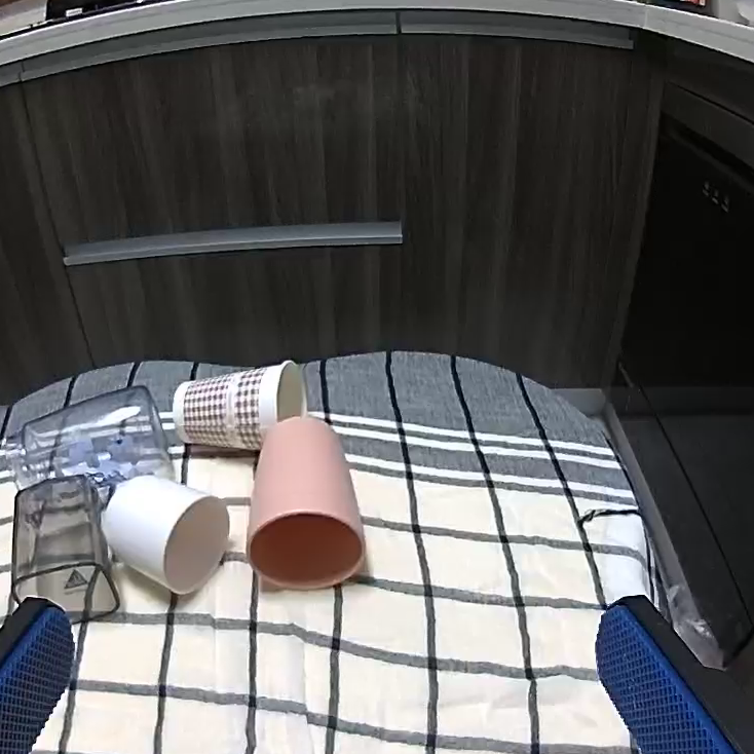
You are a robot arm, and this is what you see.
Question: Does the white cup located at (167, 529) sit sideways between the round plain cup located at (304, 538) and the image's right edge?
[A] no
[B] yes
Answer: A

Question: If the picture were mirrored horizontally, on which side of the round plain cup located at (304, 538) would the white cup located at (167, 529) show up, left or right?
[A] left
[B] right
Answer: B

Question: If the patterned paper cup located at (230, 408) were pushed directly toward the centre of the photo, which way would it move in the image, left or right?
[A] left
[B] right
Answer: B

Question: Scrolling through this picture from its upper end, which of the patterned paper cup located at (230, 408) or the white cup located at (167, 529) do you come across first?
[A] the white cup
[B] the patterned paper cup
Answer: B

